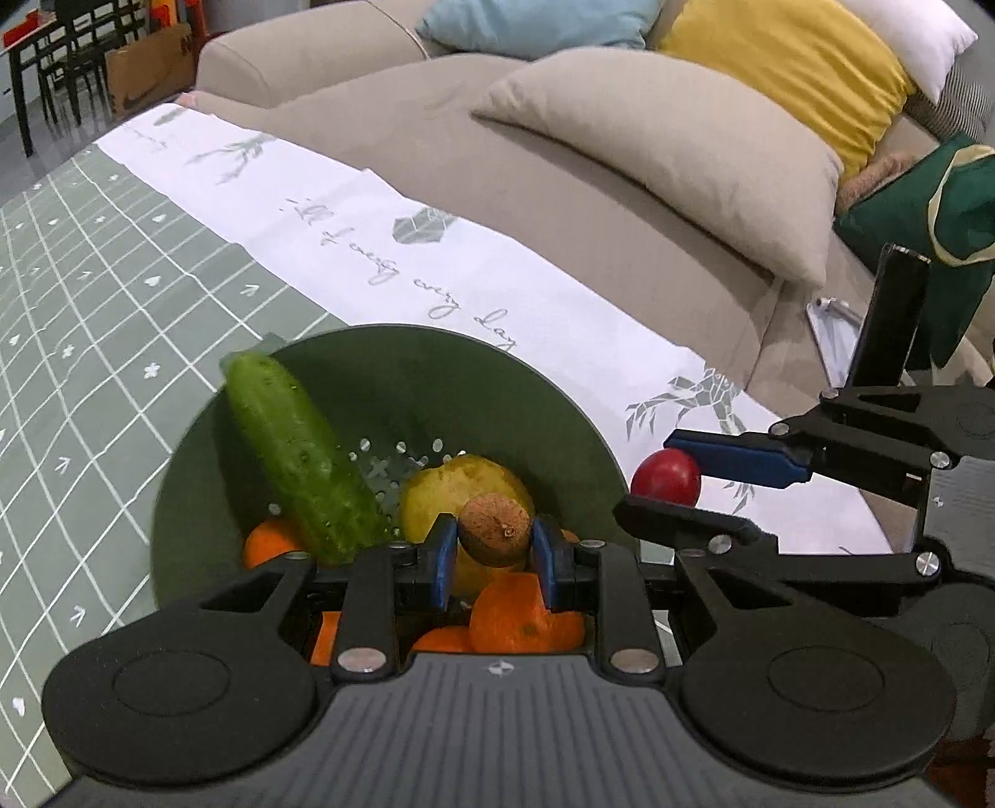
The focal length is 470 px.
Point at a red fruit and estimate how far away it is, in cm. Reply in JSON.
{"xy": [666, 476], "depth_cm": 15.5}
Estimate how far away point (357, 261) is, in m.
0.340
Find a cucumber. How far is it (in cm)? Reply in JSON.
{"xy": [299, 460], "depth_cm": 17.0}
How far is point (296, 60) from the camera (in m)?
0.538
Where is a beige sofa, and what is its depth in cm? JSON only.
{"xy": [591, 206], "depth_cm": 42.3}
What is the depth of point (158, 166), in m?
0.393
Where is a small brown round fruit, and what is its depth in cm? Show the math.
Location: (495, 529)
Endpoints: (495, 493), (495, 569)
Apparent size = 569 - 493 = 76 px
Physical size ≈ 2.5 cm
Distance from the camera = focal length · physical size / apparent size = 470 · 2.5 / 76 = 15.5 cm
